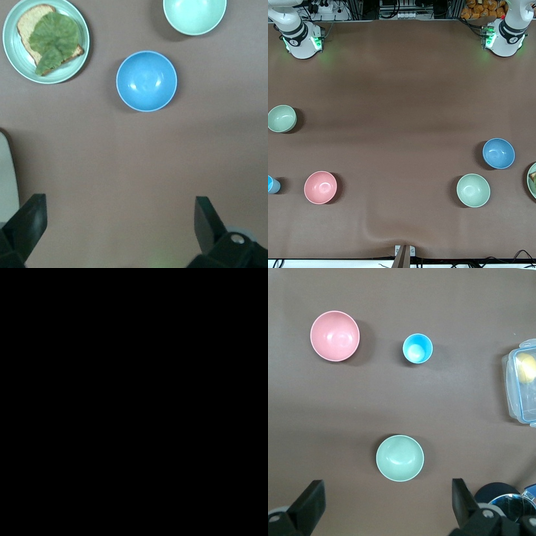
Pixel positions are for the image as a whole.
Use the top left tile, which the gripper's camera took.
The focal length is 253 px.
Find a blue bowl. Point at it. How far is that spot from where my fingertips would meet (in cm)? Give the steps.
Where the fingertips would meet: pixel (120, 210), depth ≈ 16.4 cm
Blue bowl: pixel (147, 81), depth ≈ 60.5 cm
Forward = object depth − fingertip depth = 60.5 − 16.4 = 44.1 cm
Right of the fingertips ≈ 3.6 cm
Down from the fingertips ≈ -14.1 cm
Total distance = √(forward² + right² + down²) = √(44.1² + 3.6² + (-14.1)²) = 46.4 cm
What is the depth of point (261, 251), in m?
0.10
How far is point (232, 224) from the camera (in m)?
0.68
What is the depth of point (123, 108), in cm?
62.6
